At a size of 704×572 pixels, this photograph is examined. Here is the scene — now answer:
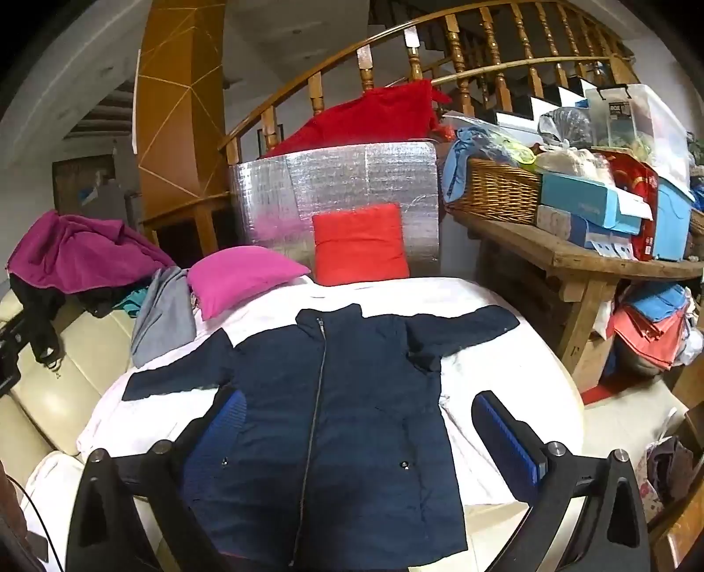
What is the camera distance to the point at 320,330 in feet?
2.253

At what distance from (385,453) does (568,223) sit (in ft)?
2.465

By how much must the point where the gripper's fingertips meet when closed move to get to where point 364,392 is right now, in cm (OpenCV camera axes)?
(1.4, 12.6, 36.9)

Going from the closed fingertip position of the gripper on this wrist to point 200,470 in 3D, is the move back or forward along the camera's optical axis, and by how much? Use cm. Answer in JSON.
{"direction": "back", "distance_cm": 6.3}

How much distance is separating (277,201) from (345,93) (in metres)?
3.252

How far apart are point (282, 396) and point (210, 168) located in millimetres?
1105

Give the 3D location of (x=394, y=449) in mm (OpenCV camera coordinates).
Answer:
(61, 222, 382)

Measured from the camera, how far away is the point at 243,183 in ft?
3.650

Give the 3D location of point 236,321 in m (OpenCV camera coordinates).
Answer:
(-0.403, 0.047, 0.846)

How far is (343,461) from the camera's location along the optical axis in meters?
0.369

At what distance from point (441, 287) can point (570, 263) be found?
0.508 metres

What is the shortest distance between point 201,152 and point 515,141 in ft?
4.171

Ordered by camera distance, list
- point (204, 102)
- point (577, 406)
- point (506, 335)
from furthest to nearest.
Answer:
point (204, 102) → point (506, 335) → point (577, 406)

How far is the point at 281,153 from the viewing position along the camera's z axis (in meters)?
1.075

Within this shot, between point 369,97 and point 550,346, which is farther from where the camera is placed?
point 369,97

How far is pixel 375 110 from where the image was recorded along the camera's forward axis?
979mm

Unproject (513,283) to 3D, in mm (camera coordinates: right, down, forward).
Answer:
(690, -106, 1038)

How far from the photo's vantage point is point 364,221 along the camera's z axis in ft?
3.778

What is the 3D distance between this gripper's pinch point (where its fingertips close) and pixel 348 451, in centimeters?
31.7

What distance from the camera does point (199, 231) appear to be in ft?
3.368

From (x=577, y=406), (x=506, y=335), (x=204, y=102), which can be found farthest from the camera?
(x=204, y=102)

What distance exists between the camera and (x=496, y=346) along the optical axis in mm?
598

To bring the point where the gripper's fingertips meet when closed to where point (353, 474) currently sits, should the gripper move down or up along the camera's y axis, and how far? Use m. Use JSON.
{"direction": "down", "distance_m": 0.210}

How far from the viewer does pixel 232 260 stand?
0.861 meters

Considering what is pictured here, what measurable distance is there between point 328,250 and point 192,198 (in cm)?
66.7

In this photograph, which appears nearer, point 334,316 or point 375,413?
point 375,413

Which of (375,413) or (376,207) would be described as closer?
(375,413)
